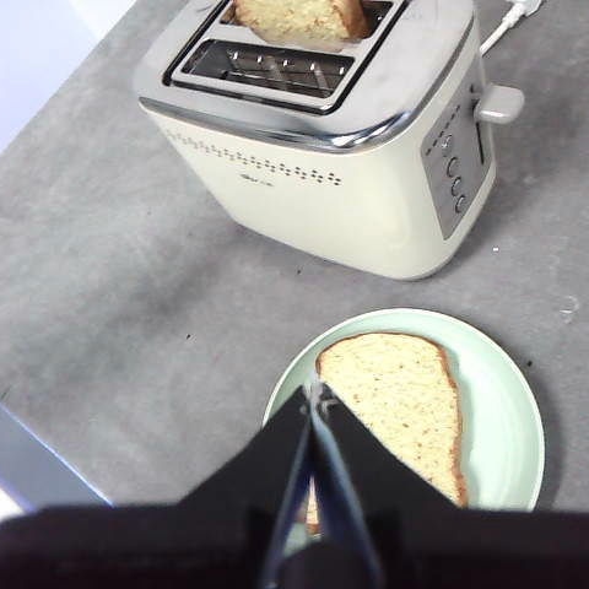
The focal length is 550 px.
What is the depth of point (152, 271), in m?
0.59
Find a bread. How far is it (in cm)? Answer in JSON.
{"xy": [295, 21], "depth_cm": 40.1}
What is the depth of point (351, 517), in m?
0.08
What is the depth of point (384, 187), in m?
0.35
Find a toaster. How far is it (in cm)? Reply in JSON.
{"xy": [349, 150], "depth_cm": 33.1}
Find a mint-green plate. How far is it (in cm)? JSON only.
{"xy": [502, 463], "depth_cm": 37.4}
